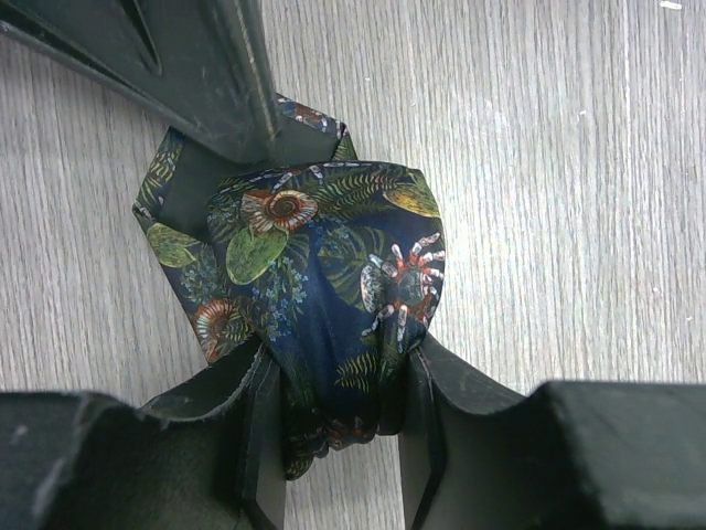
[INFO] camera range to the fabric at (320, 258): 11 cm
